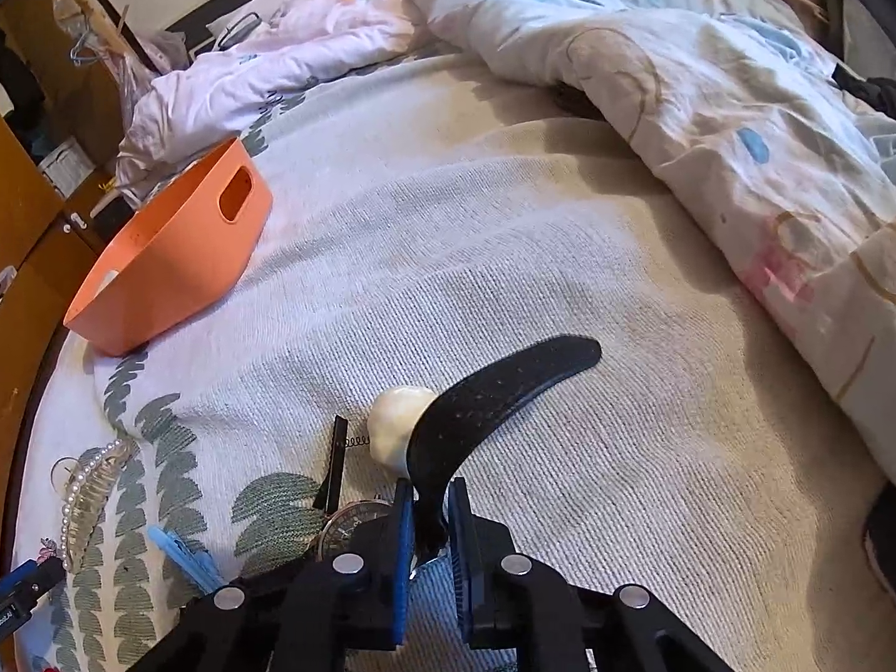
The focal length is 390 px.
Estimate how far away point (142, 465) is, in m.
0.190
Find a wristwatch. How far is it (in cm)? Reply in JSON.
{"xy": [485, 404], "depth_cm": 10.6}
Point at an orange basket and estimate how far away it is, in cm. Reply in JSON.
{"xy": [178, 255], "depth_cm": 18.3}
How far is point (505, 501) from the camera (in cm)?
12.1
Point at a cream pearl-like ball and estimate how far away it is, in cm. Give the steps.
Pixel: (394, 421)
Edge pixels: (381, 466), (408, 385)
Size in pixels = sqrt((408 - 381)^2 + (466 - 385)^2) = 85 px
True size: about 2.8 cm
Distance from the camera = focal length * true size / size in pixels = 390 * 2.8 / 85 = 12.8 cm
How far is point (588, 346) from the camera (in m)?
0.126
